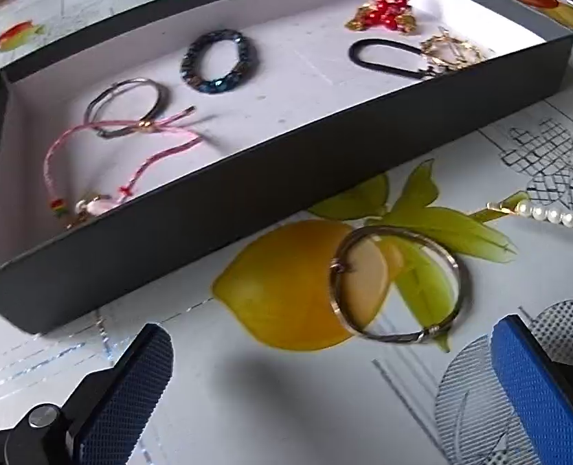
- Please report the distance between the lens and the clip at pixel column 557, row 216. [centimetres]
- It's 14.1 centimetres away.
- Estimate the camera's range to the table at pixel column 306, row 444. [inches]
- About 4.4 inches.
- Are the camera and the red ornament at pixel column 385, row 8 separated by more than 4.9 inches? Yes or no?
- yes
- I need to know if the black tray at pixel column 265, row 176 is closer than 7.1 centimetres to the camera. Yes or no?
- no
